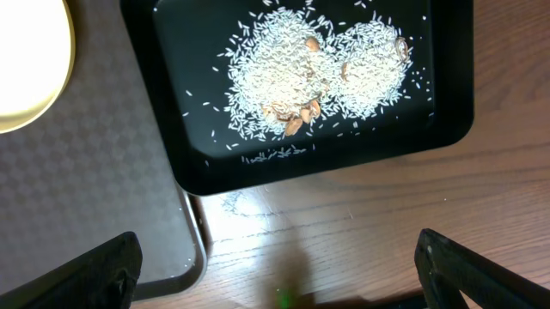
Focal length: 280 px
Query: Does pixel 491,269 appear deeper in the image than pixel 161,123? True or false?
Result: false
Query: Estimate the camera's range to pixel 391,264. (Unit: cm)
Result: 33.2 centimeters
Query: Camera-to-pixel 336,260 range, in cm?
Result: 32.7 centimeters
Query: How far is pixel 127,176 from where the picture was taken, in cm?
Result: 28.5 centimeters
